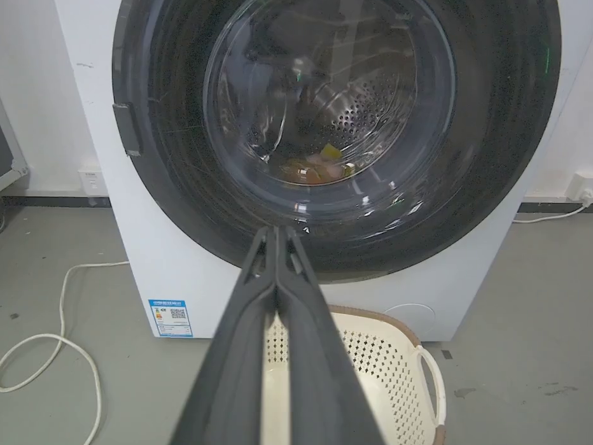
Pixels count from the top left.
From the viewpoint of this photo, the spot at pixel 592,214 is 114.5 centimeters away.
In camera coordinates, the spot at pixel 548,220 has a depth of 111.1 centimeters.
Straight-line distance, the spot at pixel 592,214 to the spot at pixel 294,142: 129.2 centimeters.
